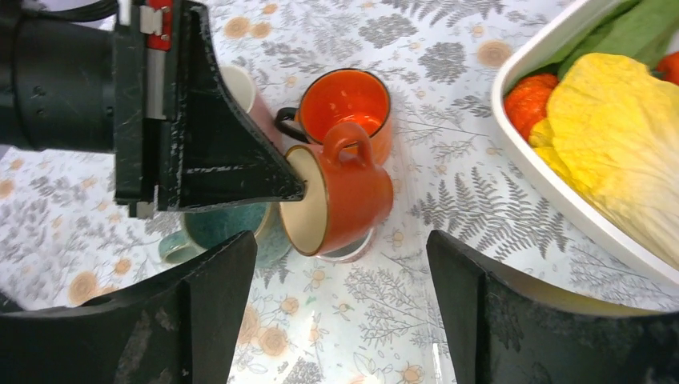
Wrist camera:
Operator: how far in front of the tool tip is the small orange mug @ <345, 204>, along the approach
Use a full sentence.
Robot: Along the tool axis, the small orange mug @ <345, 204> sits beyond the tool tip by 3.3 centimeters.
